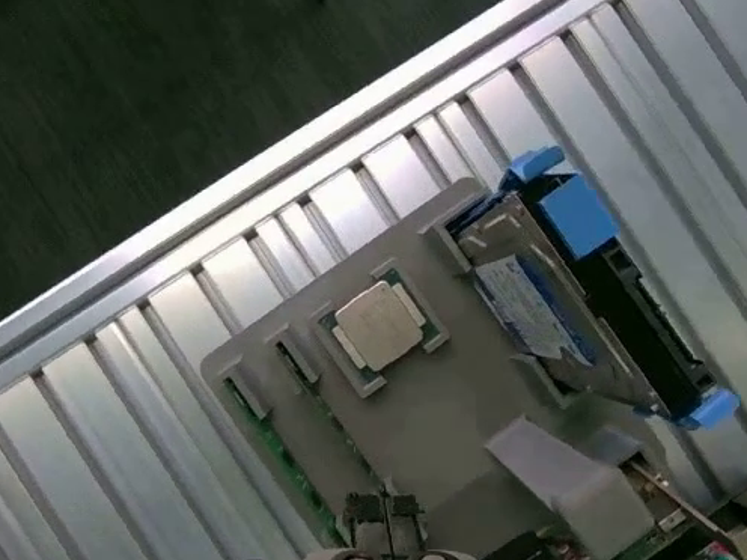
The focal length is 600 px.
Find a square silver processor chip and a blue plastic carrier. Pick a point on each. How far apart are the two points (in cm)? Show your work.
Square silver processor chip: at (384, 325), depth ~ 35.0 cm
Blue plastic carrier: at (582, 220), depth ~ 21.4 cm
Offset in the image plane ~ 7.9 cm
Depth offset = 35.0 - 21.4 = 13.6 cm
Straight-line distance = sqrt(offset in the image plane**2 + depth offset**2) = sqrt(7.9**2 + 13.6**2) = 15.7 cm
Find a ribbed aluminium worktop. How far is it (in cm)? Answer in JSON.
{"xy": [98, 422], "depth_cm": 36.7}
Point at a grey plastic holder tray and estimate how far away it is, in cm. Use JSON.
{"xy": [454, 428], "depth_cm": 36.2}
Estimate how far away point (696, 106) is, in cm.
38.0
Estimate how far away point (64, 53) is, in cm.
123.1
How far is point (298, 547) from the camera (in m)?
0.366
